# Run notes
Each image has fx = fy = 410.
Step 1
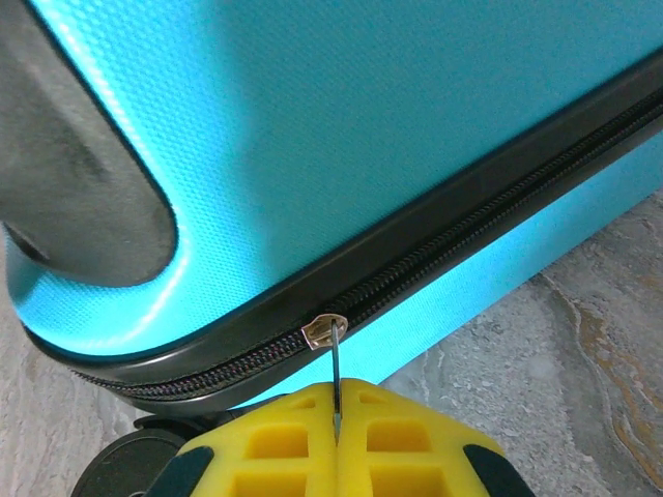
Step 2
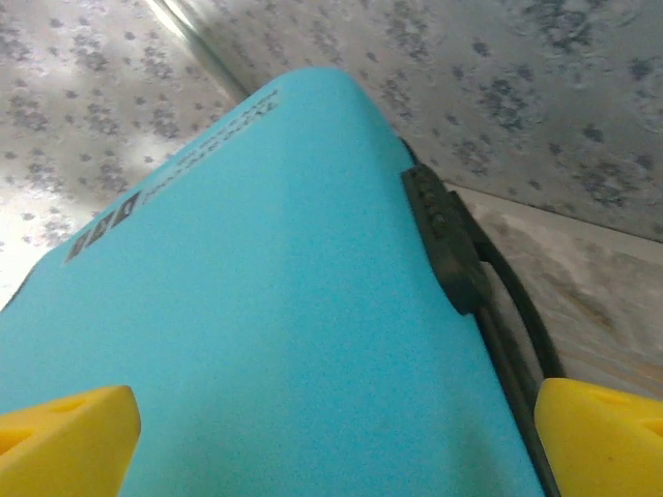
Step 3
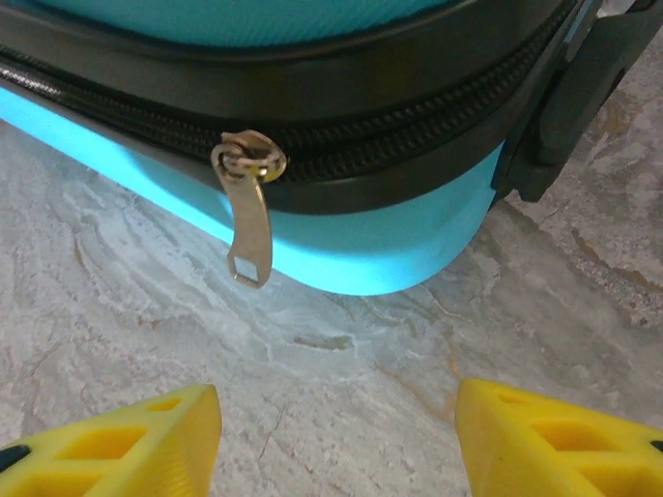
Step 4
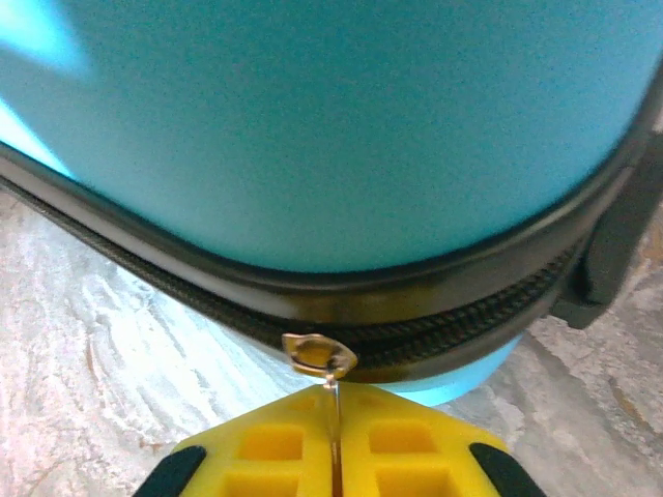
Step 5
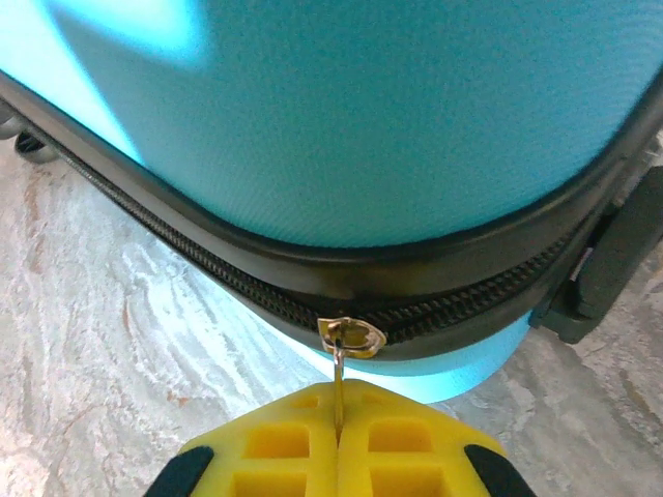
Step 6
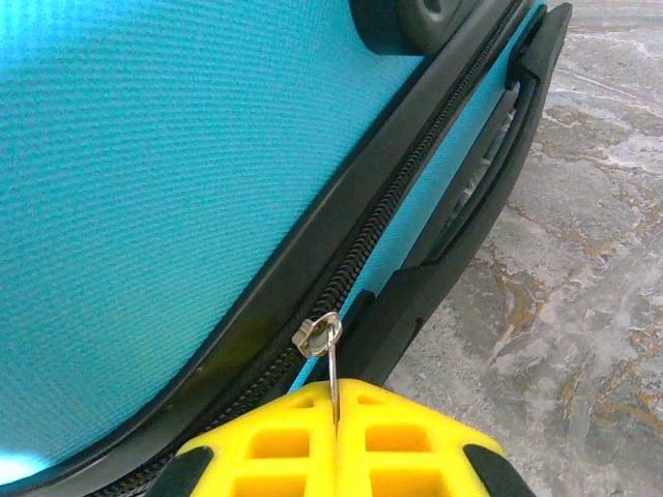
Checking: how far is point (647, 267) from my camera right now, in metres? 0.188
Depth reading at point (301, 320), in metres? 0.086
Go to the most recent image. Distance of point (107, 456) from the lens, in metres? 0.070
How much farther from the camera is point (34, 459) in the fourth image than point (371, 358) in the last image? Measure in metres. 0.079
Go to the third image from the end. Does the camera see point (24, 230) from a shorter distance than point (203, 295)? no
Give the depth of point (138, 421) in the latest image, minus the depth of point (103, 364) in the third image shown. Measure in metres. -0.104
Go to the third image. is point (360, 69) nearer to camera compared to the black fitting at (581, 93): yes
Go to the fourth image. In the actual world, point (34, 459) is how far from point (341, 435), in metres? 0.190
